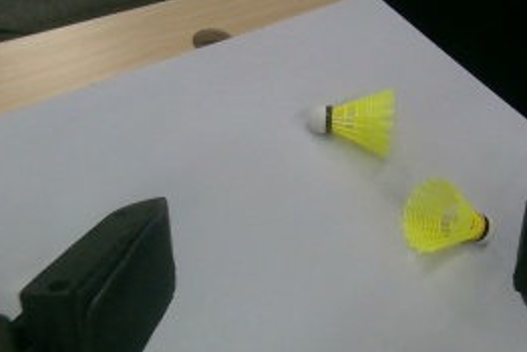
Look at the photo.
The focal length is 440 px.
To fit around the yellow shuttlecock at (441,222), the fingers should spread 0.057 meters.
